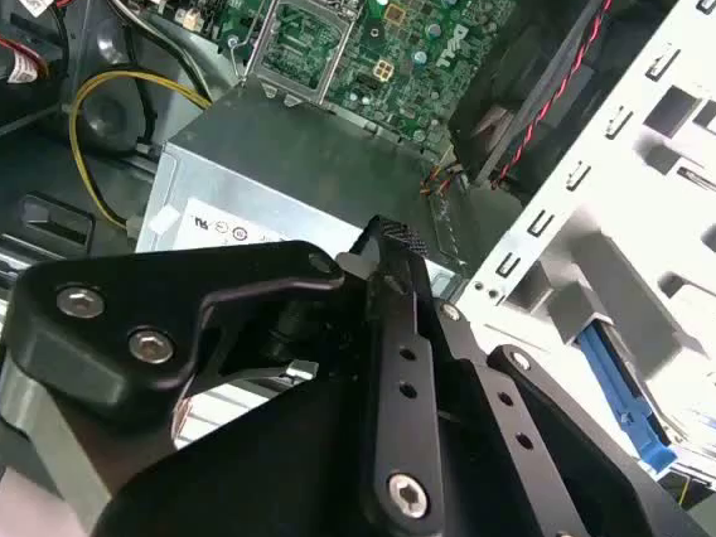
Q1. Tell me which of the spot at x=546, y=420 and the spot at x=5, y=197 sits nearer to the lens.
A. the spot at x=5, y=197
B. the spot at x=546, y=420
A1. B.

Q2. Tell me which of the spot at x=159, y=112 and the power supply seen at x=298, y=168 sits nearer to the lens.
A. the power supply seen at x=298, y=168
B. the spot at x=159, y=112
A2. A.

Q3. Tell me which of the spot at x=606, y=496 and the spot at x=362, y=465 sits nearer to the lens.
A. the spot at x=362, y=465
B. the spot at x=606, y=496
A3. A.

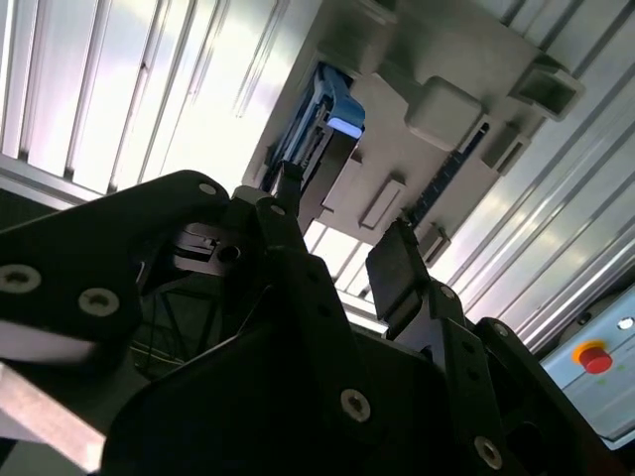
Q4. Tell me which of the spot at x=608, y=191 and the spot at x=481, y=19 sits nearer to the lens.
A. the spot at x=608, y=191
B. the spot at x=481, y=19
A4. B.

Q5. Tell me which of the spot at x=493, y=58 and the red button seen at x=592, y=358 sits nearer to the lens.
A. the red button seen at x=592, y=358
B. the spot at x=493, y=58
A5. B.

Q6. Tell me which of the spot at x=84, y=48 and the spot at x=453, y=294 sits nearer to the lens.
A. the spot at x=84, y=48
B. the spot at x=453, y=294
A6. B.

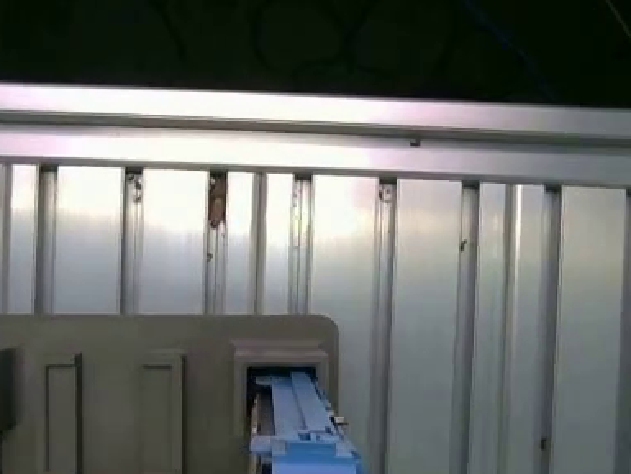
Q7. Tell me which of the fixture seen at x=104, y=386 and the spot at x=581, y=102 sits nearer to the lens.
A. the fixture seen at x=104, y=386
B. the spot at x=581, y=102
A7. A.

